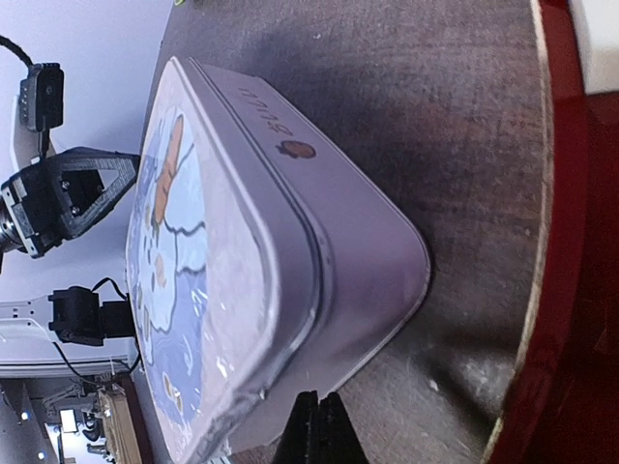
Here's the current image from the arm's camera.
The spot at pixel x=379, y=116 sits 120mm from the camera.
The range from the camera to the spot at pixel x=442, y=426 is 93mm.
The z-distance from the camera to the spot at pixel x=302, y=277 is 69mm.
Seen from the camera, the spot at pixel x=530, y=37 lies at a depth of 72mm.
